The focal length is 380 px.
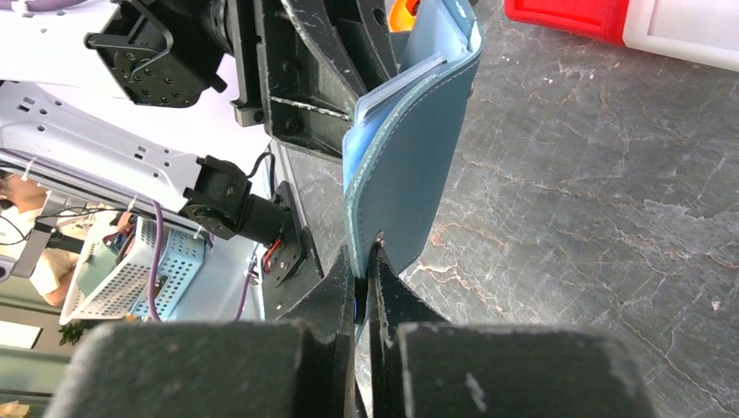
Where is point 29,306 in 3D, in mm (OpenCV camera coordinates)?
(-3575, 1022, 3946)

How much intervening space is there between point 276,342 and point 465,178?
303 millimetres

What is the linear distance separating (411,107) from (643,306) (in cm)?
16.4

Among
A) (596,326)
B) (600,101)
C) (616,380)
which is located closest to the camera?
(616,380)

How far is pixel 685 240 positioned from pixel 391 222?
15.5 cm

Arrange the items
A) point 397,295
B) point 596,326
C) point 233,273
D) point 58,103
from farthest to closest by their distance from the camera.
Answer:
point 233,273
point 58,103
point 596,326
point 397,295

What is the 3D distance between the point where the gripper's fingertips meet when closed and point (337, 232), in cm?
30.2

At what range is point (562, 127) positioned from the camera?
264 mm

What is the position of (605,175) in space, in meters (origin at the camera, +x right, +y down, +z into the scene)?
(0.145, -0.021, 0.228)

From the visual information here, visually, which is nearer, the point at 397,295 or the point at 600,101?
the point at 397,295

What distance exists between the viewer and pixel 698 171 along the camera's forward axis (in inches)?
7.56

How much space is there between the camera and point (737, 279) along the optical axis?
0.544ft

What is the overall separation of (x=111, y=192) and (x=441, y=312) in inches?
29.66

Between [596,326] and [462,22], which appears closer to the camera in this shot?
[462,22]

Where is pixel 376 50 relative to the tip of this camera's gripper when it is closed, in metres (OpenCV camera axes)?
(0.006, -0.092, 0.027)

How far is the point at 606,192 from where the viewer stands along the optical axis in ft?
0.734

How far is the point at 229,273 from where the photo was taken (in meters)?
0.682

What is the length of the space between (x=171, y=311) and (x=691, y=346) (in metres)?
0.947

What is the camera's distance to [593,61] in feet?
0.873

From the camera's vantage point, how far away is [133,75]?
272mm

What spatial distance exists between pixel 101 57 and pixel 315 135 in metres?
0.189

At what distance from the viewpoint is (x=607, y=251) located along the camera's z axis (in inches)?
8.29

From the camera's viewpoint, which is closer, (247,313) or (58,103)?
(58,103)

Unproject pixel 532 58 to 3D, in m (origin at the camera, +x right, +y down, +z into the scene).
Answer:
(0.138, -0.127, 0.313)

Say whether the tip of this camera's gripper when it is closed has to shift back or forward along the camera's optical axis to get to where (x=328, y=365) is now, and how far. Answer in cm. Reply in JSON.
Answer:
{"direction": "back", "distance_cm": 10.3}

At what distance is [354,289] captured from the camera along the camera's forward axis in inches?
3.86

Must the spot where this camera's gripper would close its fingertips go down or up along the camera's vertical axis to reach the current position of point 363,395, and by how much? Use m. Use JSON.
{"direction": "down", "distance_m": 0.033}
